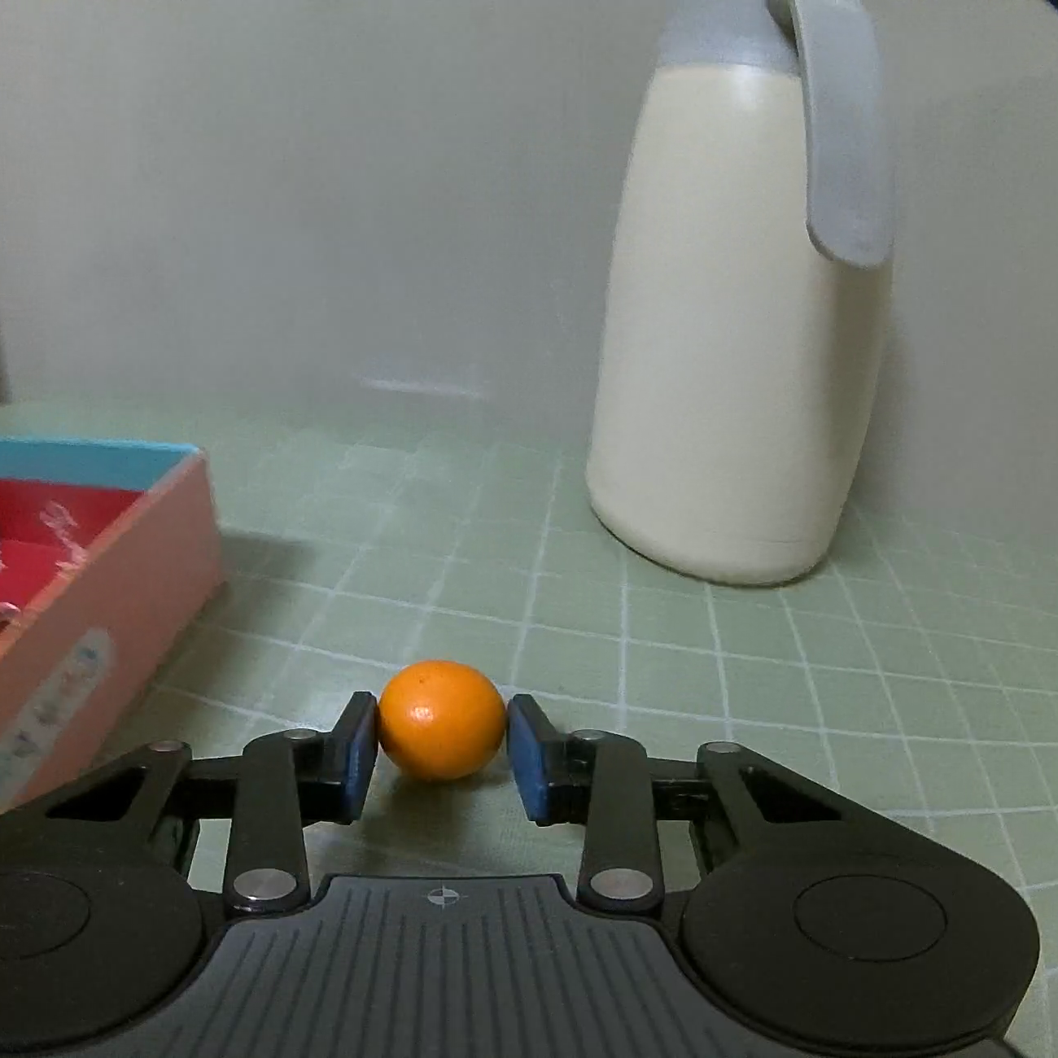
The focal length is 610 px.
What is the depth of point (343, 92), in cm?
30.6
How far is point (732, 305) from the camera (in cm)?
18.5
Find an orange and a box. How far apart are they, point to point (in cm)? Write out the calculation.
Orange: at (442, 718), depth ≈ 14.7 cm
Box: at (44, 545), depth ≈ 24.8 cm
Gap in the image plane ≈ 19.6 cm
Depth gap = 24.8 − 14.7 = 10.1 cm
Distance = √(gap in the image plane² + depth gap²) = √(19.6² + 10.1²) = 22.0 cm
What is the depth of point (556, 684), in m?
0.196
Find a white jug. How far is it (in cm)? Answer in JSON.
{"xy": [749, 288], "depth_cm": 17.8}
